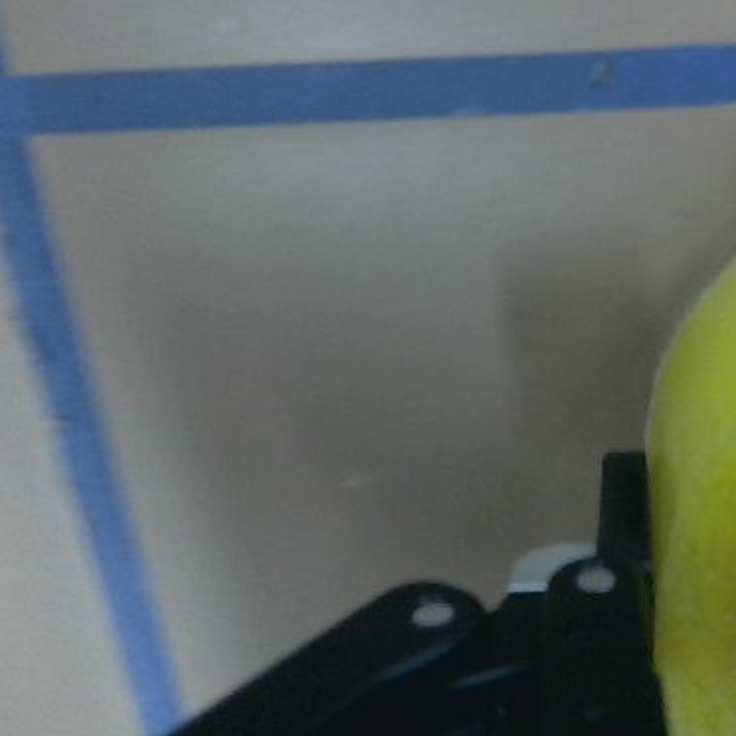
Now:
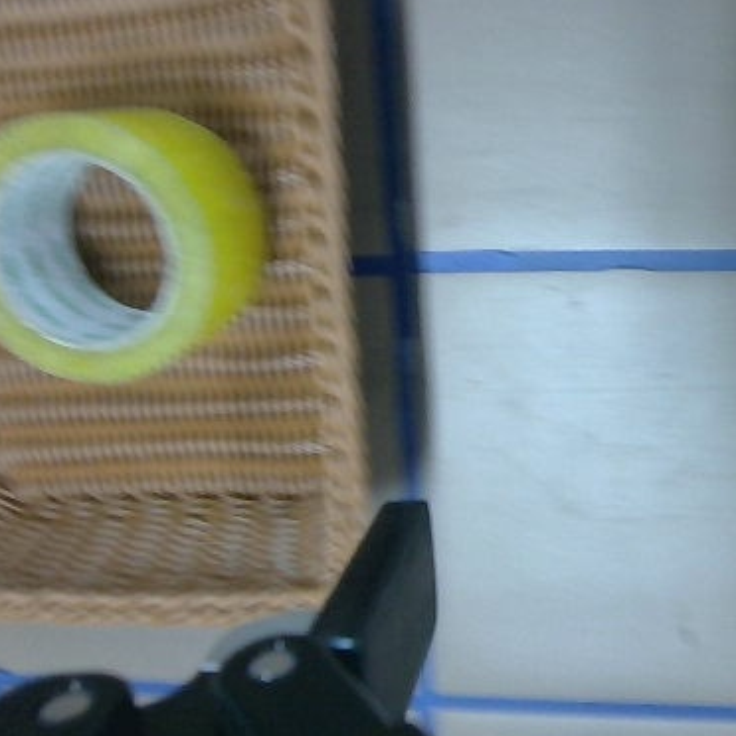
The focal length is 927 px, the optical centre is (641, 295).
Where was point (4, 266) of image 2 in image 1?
out of view
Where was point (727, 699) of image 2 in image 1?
out of view
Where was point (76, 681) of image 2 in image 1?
on the gripper
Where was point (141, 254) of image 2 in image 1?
out of view
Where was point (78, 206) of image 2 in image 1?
out of view
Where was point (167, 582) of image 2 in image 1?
out of view
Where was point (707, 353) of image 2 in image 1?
out of view
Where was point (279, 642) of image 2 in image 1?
on the gripper
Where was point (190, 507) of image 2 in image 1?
out of view
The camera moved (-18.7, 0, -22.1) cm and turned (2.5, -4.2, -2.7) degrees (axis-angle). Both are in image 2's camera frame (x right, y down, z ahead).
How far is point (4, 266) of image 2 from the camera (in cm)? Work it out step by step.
Match in image 1: out of view, so can't triangulate
Depth by eye: about 37.8 cm
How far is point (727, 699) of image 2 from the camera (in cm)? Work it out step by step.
Match in image 1: out of view, so can't triangulate
Depth by eye: about 46.7 cm
